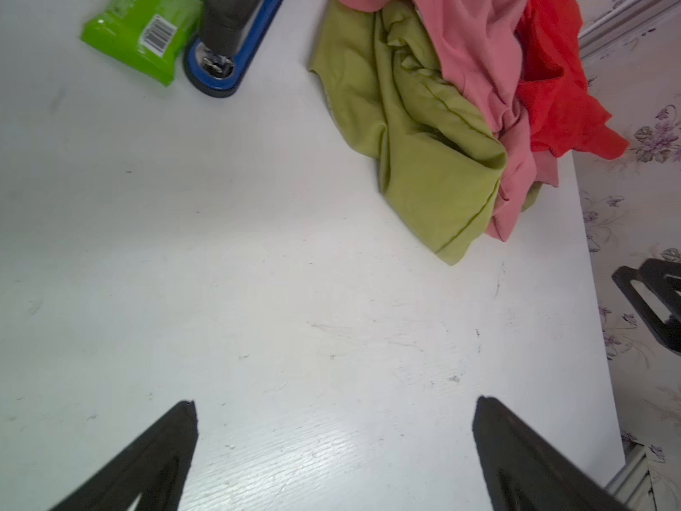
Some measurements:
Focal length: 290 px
[request] From the camera, how far is the spot at x=32, y=360?
[reply] 6.3 inches
[request] What's the camera depth reading for the spot at x=495, y=262?
[reply] 15.2 inches
[request] Find the depth of the spot at x=526, y=434.
[reply] 3.0 inches
[request] Which object lies further away from the lens, the spot at x=24, y=150 or the spot at x=433, y=80?
[reply] the spot at x=433, y=80
